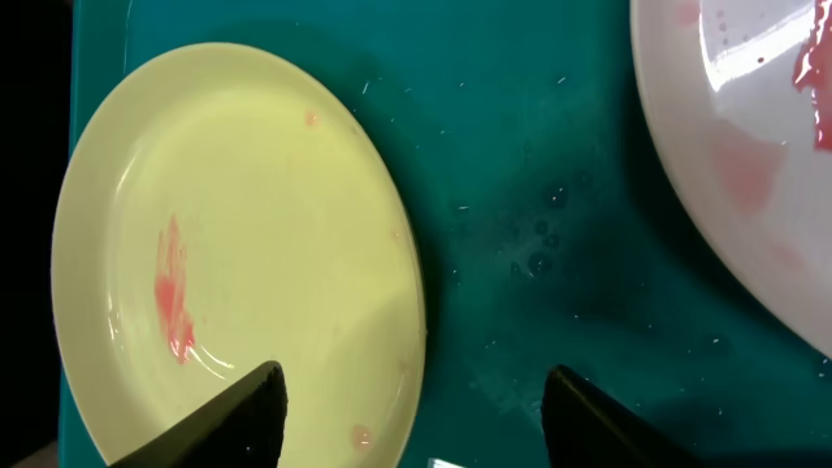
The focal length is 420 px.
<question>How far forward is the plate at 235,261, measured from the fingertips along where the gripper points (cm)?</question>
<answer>7.8</answer>
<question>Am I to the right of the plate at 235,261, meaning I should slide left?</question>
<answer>Yes</answer>
